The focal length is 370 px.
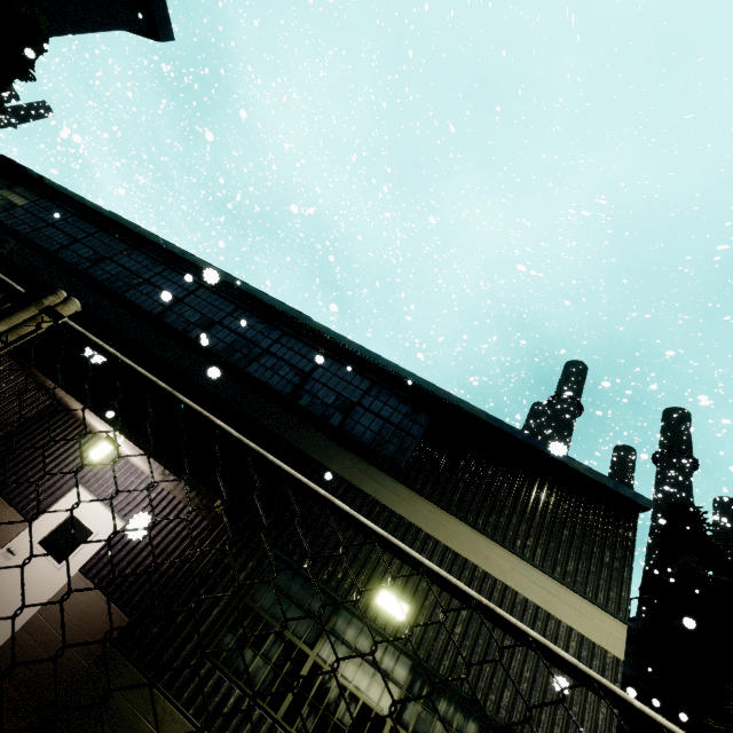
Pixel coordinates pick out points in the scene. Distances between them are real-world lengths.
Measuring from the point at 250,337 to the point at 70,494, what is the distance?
4915mm

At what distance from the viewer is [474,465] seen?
682 cm

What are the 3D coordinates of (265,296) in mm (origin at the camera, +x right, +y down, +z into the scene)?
(-2465, -1713, 8914)

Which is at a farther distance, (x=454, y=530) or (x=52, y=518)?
(x=52, y=518)

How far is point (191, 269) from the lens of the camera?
9.47 m

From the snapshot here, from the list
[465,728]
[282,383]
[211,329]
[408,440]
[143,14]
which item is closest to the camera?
[465,728]

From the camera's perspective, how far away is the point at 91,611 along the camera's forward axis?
21.2 ft

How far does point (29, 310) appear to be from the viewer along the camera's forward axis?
1407 mm

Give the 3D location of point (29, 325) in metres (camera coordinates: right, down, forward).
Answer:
(-1.24, -0.15, 1.35)

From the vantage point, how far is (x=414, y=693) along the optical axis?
15.8 feet

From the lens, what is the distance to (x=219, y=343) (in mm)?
8211

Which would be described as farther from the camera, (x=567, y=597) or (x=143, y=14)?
(x=143, y=14)

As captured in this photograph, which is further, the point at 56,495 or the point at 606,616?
the point at 56,495

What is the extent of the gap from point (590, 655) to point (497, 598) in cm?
137

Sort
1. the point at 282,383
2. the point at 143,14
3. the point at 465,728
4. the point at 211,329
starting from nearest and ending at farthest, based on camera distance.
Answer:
the point at 465,728 < the point at 282,383 < the point at 211,329 < the point at 143,14

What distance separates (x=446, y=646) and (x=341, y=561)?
180cm

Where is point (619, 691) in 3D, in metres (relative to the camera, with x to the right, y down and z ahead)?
(0.58, 0.74, 0.84)

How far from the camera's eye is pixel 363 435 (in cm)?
713

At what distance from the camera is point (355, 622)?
5.23 m

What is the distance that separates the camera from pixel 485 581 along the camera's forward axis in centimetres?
561

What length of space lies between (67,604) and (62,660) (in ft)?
2.73

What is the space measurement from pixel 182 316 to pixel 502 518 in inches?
314

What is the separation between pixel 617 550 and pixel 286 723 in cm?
558
